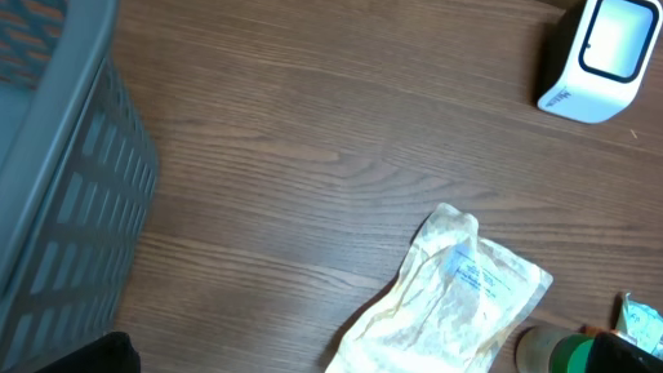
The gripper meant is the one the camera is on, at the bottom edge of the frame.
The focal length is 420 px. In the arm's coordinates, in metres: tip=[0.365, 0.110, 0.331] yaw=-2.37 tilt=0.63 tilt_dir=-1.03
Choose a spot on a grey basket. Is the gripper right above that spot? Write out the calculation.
Grey basket: pixel (44, 155)
Going straight down, the gripper lands at: (284, 294)
Offset right in the image ~ -0.102 m
Offset up in the image ~ 0.062 m
Image right, in the arm's axes = (cos(yaw), sin(yaw)) = (cos(-2.37), sin(-2.37)) = (-0.717, -0.697)
Image up, in the arm's axes = (-sin(yaw), cos(yaw)) = (0.697, -0.717)
Move = offset right * image right + offset up * image up = -0.102 * (-0.717, -0.697) + 0.062 * (0.697, -0.717) = (0.116, 0.027) m
New position = tip + move = (0.365, 0.110) + (0.116, 0.027) = (0.481, 0.137) m
Length of the move = sqrt(0.116**2 + 0.027**2) = 0.119 m
Lined up (within 0.02 m)? 0.119 >= 0.02, so no
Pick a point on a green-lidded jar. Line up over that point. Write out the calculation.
Green-lidded jar: pixel (537, 349)
Going straight down, the gripper lands at: (284, 294)
Offset right in the image ~ 0.250 m
Offset up in the image ~ -0.050 m
Image right, in the arm's axes = (cos(yaw), sin(yaw)) = (cos(-2.37), sin(-2.37)) = (-0.717, -0.697)
Image up, in the arm's axes = (-sin(yaw), cos(yaw)) = (0.697, -0.717)
Move = offset right * image right + offset up * image up = 0.250 * (-0.717, -0.697) + (-0.050) * (0.697, -0.717) = (-0.214, -0.138) m
New position = tip + move = (0.365, 0.110) + (-0.214, -0.138) = (0.151, -0.028) m
Length of the move = sqrt((-0.214)**2 + (-0.138)**2) = 0.255 m
Already lined up (within 0.02 m)? 0.255 >= 0.02, so no
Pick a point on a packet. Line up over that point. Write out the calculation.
Packet: pixel (422, 343)
Going straight down, the gripper lands at: (284, 294)
Offset right in the image ~ 0.136 m
Offset up in the image ~ -0.046 m
Image right, in the arm's axes = (cos(yaw), sin(yaw)) = (cos(-2.37), sin(-2.37)) = (-0.717, -0.697)
Image up, in the arm's axes = (-sin(yaw), cos(yaw)) = (0.697, -0.717)
Move = offset right * image right + offset up * image up = 0.136 * (-0.717, -0.697) + (-0.046) * (0.697, -0.717) = (-0.130, -0.062) m
New position = tip + move = (0.365, 0.110) + (-0.130, -0.062) = (0.235, 0.048) m
Length of the move = sqrt((-0.130)**2 + (-0.062)**2) = 0.144 m
Already lined up (within 0.02 m)? 0.144 >= 0.02, so no
